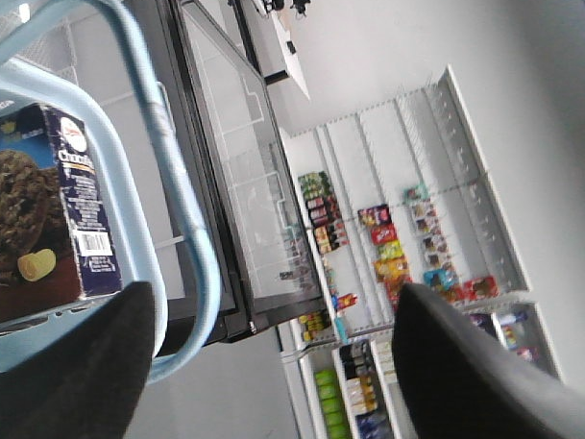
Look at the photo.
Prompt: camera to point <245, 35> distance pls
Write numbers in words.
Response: One thousand nine hundred fifty-eight millimetres

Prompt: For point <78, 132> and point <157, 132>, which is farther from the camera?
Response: Point <78, 132>

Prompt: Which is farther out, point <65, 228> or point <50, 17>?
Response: Point <65, 228>

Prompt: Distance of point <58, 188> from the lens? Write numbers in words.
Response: Two hundred seventy-four millimetres

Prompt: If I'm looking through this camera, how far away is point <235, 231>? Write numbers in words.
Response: One thousand forty-four millimetres

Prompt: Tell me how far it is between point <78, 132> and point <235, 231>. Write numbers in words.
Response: Seven hundred forty-seven millimetres

